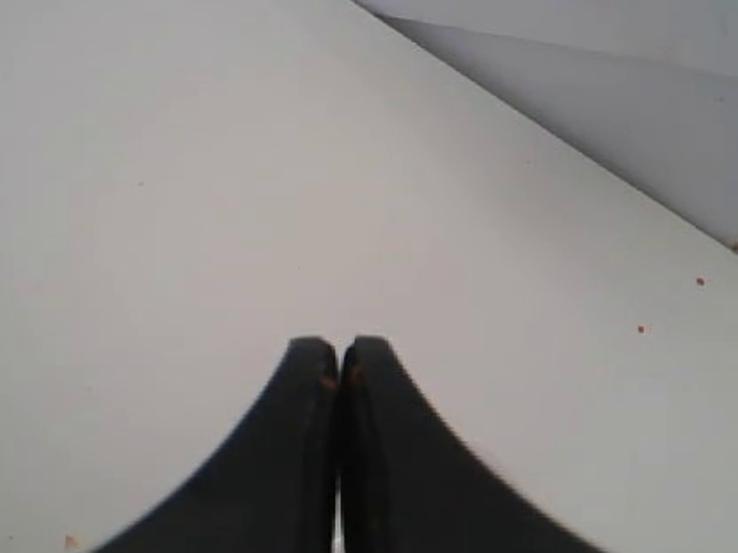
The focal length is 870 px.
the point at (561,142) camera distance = 50.3 cm
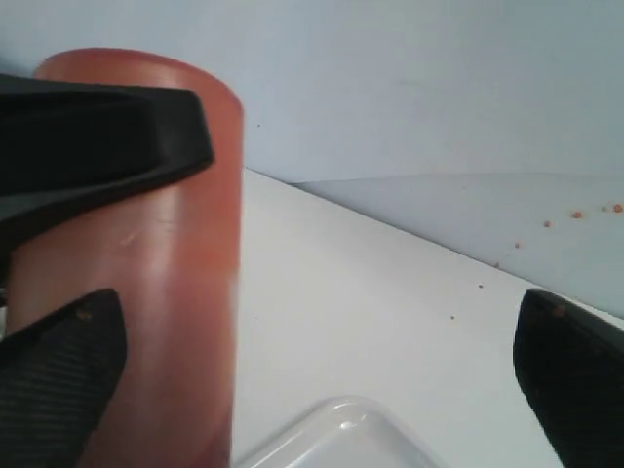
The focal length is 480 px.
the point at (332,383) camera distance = 34.2 cm
